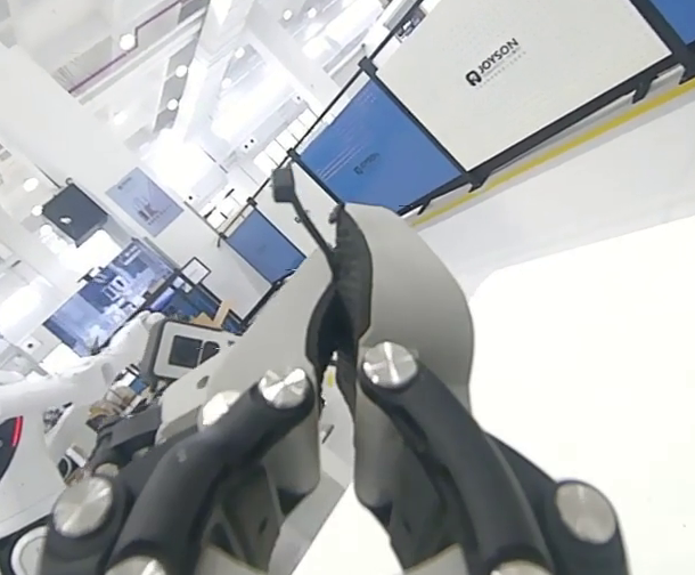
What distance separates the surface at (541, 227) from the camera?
About 224 cm from the camera.
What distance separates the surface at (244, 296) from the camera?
About 577 cm from the camera.
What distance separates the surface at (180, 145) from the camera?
About 735 cm from the camera.
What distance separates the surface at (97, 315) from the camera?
About 541 cm from the camera.
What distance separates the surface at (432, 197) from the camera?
About 358 cm from the camera.
